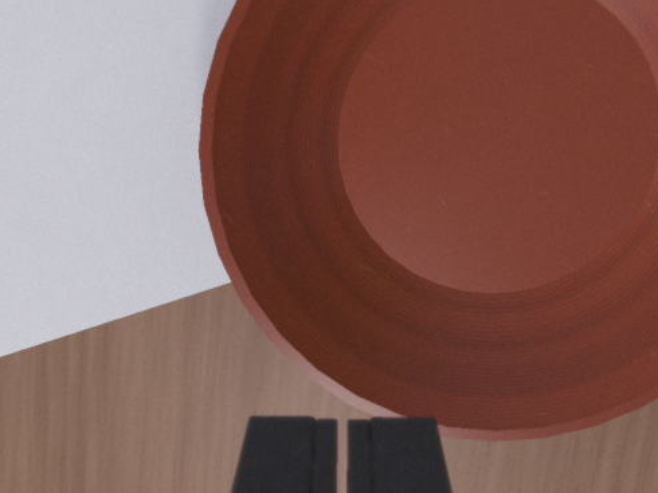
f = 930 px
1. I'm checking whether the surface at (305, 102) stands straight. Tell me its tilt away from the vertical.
roughly 62 deg
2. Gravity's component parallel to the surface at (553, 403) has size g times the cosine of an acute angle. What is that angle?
roughly 55 deg
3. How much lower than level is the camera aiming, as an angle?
roughly 71 deg
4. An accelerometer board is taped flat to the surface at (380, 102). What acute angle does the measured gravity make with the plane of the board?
roughly 90 deg
